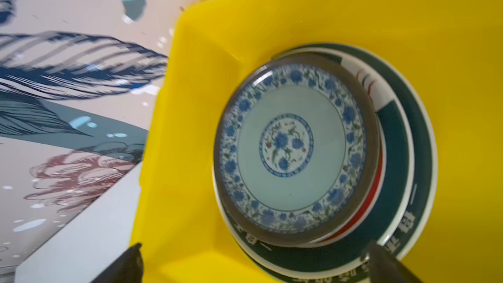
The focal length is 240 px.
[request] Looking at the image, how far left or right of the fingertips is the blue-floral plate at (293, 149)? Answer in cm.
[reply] That's 3.3 centimeters to the right.
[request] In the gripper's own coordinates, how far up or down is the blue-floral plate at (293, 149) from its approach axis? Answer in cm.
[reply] Go 2.6 centimeters down.
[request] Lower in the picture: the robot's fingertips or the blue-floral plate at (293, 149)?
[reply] The robot's fingertips are lower in the picture.
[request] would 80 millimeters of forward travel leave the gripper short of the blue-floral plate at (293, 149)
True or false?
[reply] true
